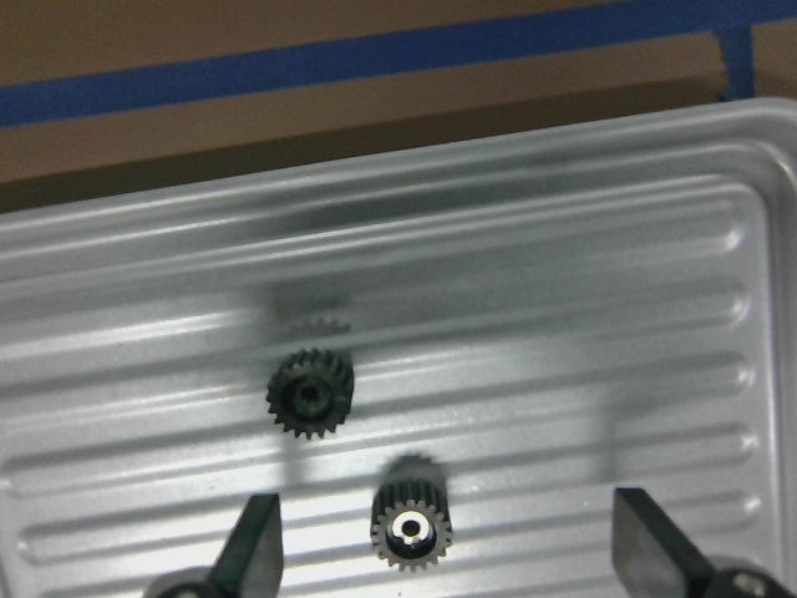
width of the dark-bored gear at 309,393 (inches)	0.8
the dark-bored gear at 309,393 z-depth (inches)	5.7
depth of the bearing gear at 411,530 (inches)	6.0
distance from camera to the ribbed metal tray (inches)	5.9
